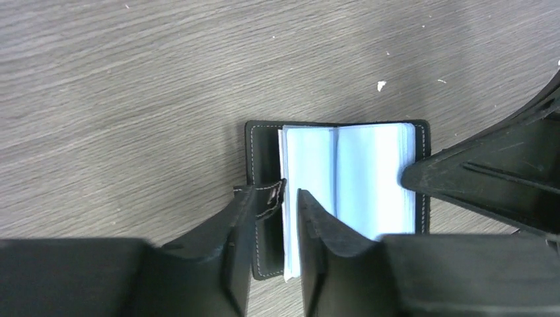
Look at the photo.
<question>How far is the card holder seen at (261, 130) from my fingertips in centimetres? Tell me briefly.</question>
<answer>The distance from the fingertips to the card holder seen at (261, 130) is 6.5 cm.</answer>
